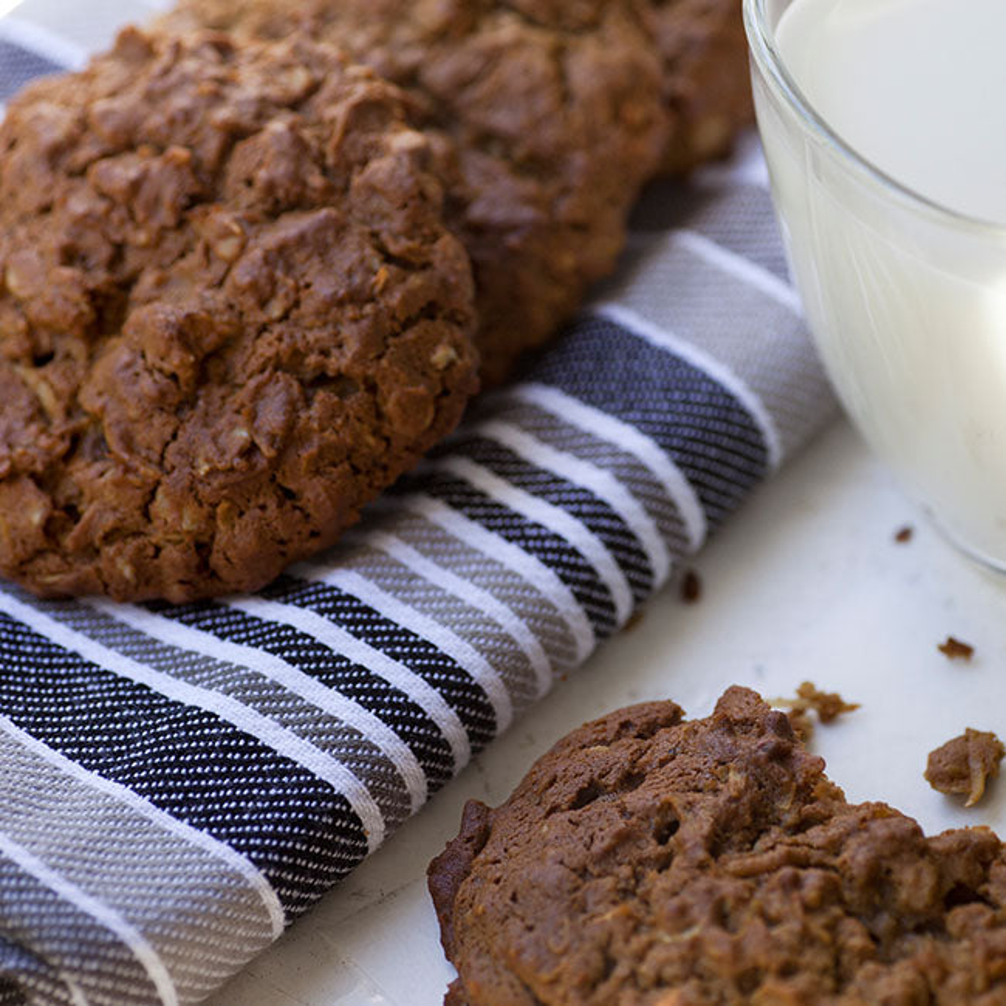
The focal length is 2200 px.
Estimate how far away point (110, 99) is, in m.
0.346
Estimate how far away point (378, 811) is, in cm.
31.7
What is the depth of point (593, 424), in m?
0.355
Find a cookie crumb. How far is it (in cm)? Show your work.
Position in the image: (813, 704)
Endpoints: (773, 704), (858, 703)
Apparent size = sqrt((858 - 773)^2 + (704 - 703)^2) = 85 px
Real size: about 1.3 cm
Depth = focal length * real size / apparent size = 2200 * 1.3 / 85 = 33.6 cm
